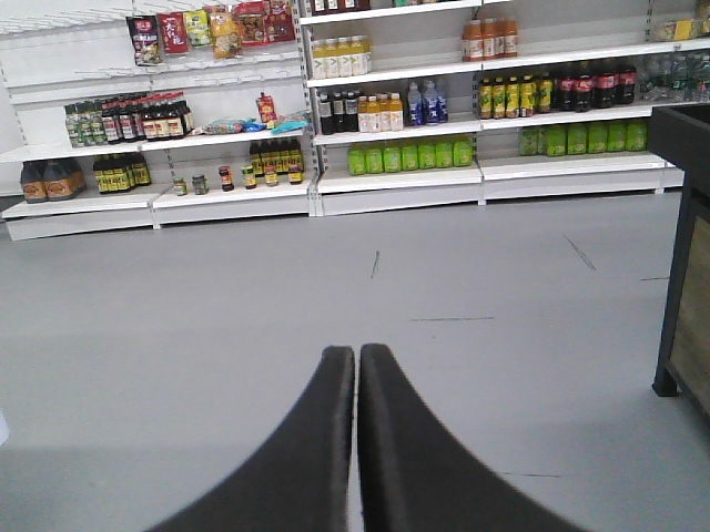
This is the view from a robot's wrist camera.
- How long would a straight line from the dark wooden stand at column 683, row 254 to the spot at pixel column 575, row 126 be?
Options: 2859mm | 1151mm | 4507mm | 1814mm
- 1814mm
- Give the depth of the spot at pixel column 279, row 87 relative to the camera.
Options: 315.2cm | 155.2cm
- 315.2cm
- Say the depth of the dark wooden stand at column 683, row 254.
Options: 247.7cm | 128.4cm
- 128.4cm
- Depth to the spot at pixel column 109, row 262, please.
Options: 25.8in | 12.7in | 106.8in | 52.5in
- 106.8in
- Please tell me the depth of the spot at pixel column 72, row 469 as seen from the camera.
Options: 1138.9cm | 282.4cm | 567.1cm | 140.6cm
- 140.6cm
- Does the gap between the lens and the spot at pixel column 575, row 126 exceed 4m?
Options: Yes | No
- No
